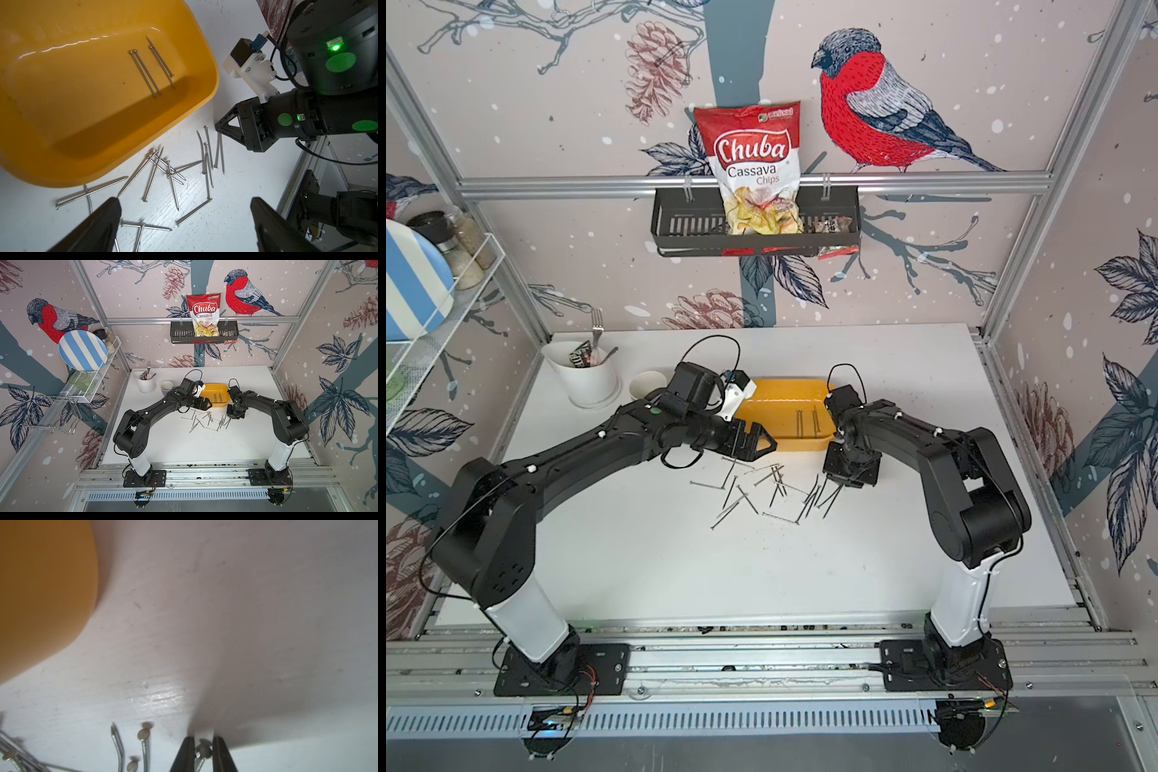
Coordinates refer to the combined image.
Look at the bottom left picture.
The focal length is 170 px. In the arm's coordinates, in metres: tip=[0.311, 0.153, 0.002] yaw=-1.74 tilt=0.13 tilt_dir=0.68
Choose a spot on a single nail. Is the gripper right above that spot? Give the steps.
Single nail: pixel (204, 752)
Spot straight below the gripper: (203, 745)
Offset right in the picture ≈ 0.001 m
Offset up in the picture ≈ 0.002 m
Picture right, in the arm's axes = (cos(yaw), sin(yaw)) = (cos(-1.74), sin(-1.74)) = (-0.168, -0.986)
Picture up, in the arm's axes = (-sin(yaw), cos(yaw)) = (0.986, -0.168)
Move = offset right × picture right + offset up × picture up = 0.001 × (-0.168, -0.986) + 0.002 × (0.986, -0.168) = (0.002, -0.001) m
Target = tip + move = (0.311, 0.153) + (0.002, -0.001) = (0.313, 0.152) m
Distance to move = √(0.002² + (-0.001)²) = 0.002 m
Lined up (within 0.02 m)? 0.002 < 0.02, so yes
